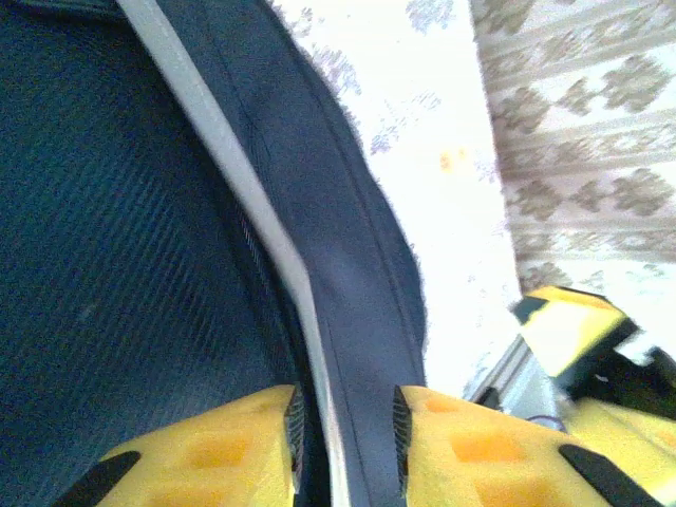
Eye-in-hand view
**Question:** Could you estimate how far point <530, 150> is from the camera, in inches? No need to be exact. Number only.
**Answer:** 25

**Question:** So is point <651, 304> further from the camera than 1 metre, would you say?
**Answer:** No

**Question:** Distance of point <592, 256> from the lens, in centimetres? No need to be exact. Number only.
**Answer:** 63

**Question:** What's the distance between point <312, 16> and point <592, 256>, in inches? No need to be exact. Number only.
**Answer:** 21

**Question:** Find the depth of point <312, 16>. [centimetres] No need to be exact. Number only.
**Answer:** 35

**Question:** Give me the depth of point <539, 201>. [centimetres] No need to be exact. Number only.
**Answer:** 65

